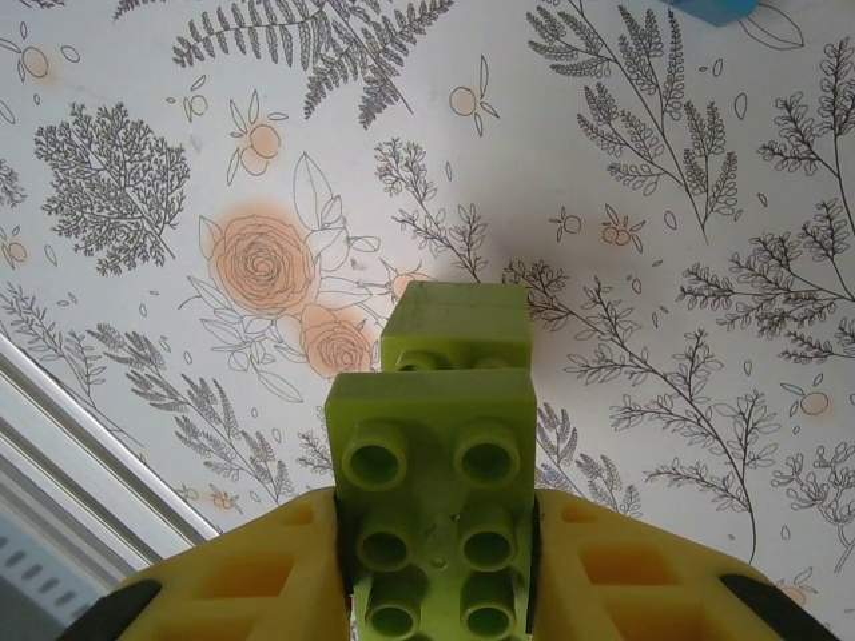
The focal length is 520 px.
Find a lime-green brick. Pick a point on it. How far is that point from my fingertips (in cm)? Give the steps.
Where the fingertips would meet: at (438, 518), depth ≈ 9.3 cm
Lime-green brick: at (432, 448), depth ≈ 8.2 cm
Forward = object depth - fingertip depth = 8.2 - 9.3 = -1.1 cm
Right of the fingertips ≈ -0.1 cm
Down from the fingertips ≈ -1.5 cm
Distance = √(forward² + right² + down²) = √((-1.1)² + (-0.1)² + (-1.5)²) = 1.9 cm
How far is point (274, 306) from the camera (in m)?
0.196
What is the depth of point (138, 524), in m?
0.249
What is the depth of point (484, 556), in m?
0.083
